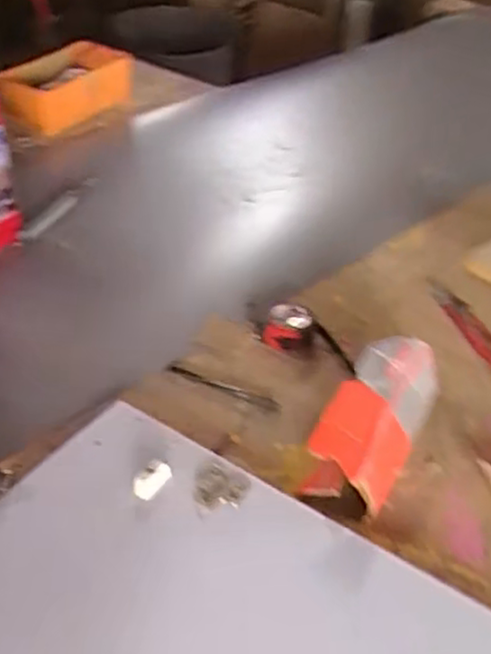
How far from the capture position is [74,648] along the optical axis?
60.2 cm

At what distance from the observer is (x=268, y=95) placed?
172.5 cm

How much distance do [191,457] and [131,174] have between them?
29.21 inches

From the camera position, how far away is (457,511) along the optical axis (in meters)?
0.713

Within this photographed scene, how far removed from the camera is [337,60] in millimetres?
1898

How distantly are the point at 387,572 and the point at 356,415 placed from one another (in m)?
0.149

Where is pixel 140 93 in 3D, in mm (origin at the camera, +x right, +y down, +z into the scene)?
(-215, -483, 1513)

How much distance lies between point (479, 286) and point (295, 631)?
547 mm

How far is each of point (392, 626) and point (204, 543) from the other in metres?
0.183

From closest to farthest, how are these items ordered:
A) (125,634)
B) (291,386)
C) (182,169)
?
(125,634)
(291,386)
(182,169)

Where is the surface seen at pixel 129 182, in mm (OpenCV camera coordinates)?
(-207, -258, 1305)

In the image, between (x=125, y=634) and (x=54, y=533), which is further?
(x=54, y=533)

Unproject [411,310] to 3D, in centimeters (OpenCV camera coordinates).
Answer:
(22.6, -2.3, 98.1)

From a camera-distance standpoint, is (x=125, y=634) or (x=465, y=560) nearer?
(x=125, y=634)

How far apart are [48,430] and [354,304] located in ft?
1.428

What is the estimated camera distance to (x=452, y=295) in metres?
0.974

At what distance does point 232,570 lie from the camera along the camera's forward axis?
2.122ft

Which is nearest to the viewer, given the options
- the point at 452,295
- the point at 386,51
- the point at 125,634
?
the point at 125,634

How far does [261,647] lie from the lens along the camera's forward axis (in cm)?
59.5

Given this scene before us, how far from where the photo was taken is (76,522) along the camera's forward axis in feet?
2.237

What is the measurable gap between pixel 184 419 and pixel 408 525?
272 mm

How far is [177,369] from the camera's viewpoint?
874 mm

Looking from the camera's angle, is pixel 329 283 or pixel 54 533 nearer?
pixel 54 533
